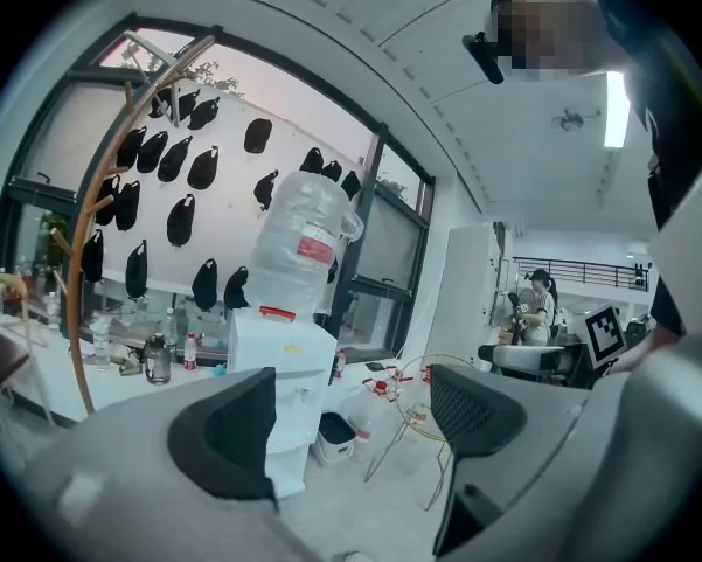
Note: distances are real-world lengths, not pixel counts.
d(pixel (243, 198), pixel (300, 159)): 18.2 inches.
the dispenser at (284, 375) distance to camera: 18.4 inches.
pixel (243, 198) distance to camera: 34.3 inches.
